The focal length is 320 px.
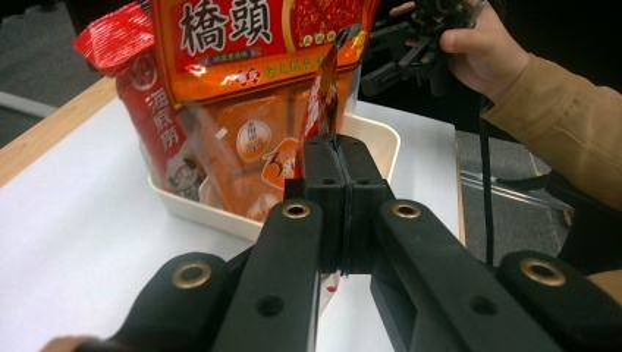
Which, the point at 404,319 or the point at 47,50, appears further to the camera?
the point at 47,50

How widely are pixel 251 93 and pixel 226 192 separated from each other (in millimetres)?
98

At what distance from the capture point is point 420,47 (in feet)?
1.121

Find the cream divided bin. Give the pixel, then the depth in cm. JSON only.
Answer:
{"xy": [377, 144], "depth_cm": 35.0}

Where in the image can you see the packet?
(324, 91)

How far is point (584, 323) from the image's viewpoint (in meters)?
0.049

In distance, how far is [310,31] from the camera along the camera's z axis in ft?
0.817

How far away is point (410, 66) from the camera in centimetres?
33.7

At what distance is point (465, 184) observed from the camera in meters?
1.350

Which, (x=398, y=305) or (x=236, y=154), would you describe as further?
(x=236, y=154)

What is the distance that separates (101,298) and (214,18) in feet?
0.846

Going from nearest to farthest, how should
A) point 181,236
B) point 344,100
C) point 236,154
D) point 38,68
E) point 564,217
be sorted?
point 236,154, point 344,100, point 181,236, point 564,217, point 38,68

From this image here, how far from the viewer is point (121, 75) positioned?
0.211 m

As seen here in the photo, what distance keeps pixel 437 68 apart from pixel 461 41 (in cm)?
4.1

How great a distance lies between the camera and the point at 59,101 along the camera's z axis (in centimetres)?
145.1

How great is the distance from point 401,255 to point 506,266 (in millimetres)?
20

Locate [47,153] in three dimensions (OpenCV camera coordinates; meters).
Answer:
(-0.324, -0.029, 0.389)

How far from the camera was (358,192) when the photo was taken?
0.285ft

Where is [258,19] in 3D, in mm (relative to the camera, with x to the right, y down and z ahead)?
(-37, -110, 223)
